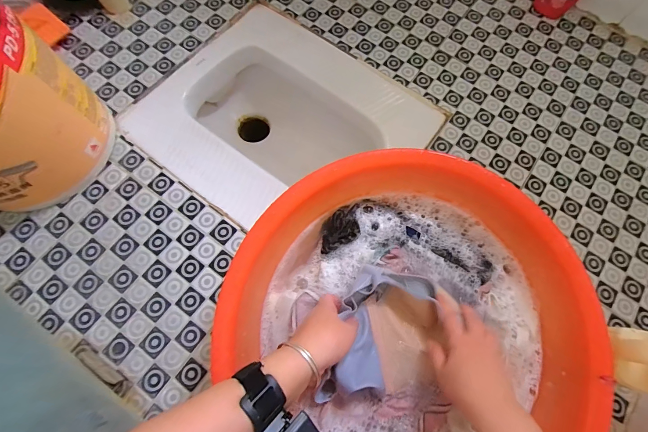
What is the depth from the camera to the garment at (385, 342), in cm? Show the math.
Edges: (379, 267), (379, 392)
Real span across the line of sight ≈ 16.7 cm
Span in pixels = 392 − 267 = 125 px
Focal length ≈ 330 px
Depth = focal length × real span ÷ span in pixels = 330 × 16.7 ÷ 125 = 44.1 cm
